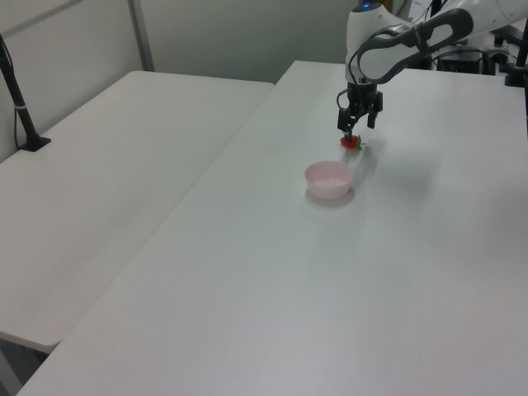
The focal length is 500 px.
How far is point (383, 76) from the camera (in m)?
1.096
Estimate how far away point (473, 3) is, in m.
0.955
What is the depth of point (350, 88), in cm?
127.8
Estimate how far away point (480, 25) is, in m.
0.968
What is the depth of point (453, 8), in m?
0.970
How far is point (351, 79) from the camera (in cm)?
125.0
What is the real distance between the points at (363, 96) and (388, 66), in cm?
19.8
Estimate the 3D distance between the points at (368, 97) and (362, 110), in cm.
4.3
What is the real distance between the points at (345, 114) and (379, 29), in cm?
22.5
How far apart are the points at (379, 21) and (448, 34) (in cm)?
20.4
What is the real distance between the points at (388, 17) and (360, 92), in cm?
19.4
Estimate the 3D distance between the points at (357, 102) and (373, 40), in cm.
22.4
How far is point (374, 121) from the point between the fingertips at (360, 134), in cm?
5.1
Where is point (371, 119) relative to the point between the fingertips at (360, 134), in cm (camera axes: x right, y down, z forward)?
3.2, -4.1, 0.1
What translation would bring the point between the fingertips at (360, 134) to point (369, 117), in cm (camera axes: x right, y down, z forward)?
2.6, -4.6, 0.6
